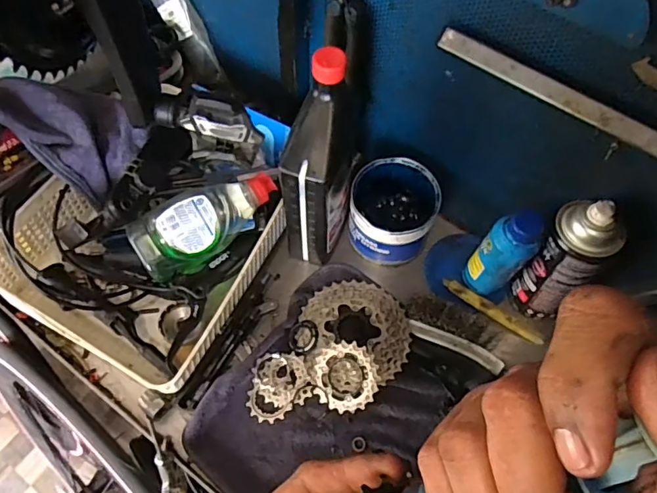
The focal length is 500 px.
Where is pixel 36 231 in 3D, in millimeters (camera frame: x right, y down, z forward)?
(-331, -17, 570)

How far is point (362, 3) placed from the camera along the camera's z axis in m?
0.505

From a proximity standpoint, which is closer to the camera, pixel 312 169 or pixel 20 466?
pixel 312 169

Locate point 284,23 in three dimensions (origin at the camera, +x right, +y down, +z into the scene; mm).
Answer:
(-50, -251, 569)

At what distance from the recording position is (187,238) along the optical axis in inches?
20.83

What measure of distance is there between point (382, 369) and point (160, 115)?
34.5 centimetres

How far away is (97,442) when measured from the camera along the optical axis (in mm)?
715

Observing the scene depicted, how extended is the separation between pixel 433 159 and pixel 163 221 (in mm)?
323

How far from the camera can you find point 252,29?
0.647 meters

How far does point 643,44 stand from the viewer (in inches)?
14.74

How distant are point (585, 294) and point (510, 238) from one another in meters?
0.359

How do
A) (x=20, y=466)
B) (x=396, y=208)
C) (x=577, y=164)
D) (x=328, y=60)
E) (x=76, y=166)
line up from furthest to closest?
(x=20, y=466) > (x=396, y=208) > (x=76, y=166) > (x=577, y=164) > (x=328, y=60)

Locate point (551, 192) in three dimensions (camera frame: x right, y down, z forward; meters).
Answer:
(0.239, -0.057, 0.540)

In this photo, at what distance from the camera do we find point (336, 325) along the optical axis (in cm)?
57.3

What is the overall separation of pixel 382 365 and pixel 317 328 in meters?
0.082

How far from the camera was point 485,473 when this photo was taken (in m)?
0.163

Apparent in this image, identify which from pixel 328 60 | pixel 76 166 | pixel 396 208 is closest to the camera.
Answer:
pixel 328 60

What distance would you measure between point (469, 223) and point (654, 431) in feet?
1.723

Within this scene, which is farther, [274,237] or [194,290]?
[274,237]

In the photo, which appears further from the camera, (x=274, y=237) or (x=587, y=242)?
(x=274, y=237)

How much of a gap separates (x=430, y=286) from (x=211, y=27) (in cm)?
45.2

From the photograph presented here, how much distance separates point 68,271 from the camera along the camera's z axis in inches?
22.86

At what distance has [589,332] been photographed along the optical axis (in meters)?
0.141
